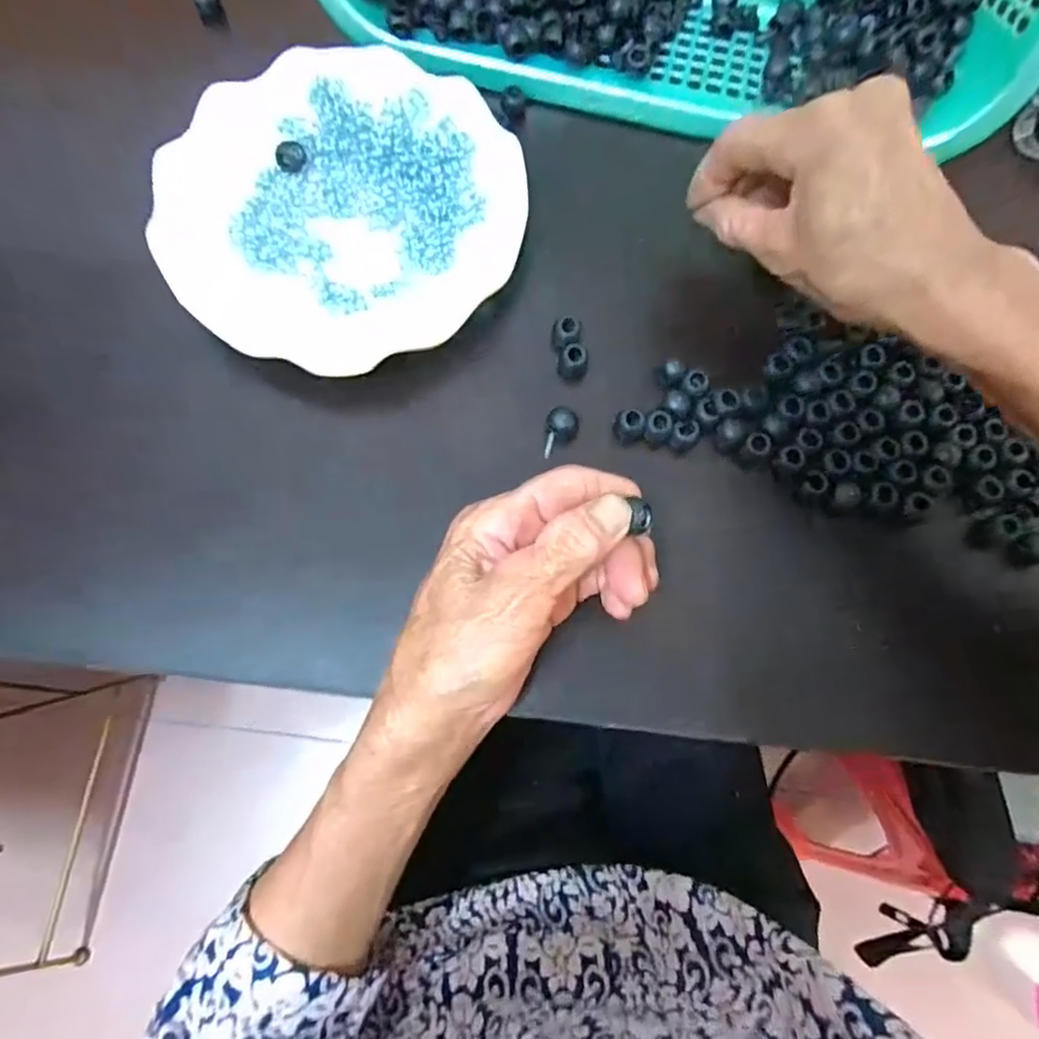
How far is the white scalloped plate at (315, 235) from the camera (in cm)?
33.1
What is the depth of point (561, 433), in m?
0.308
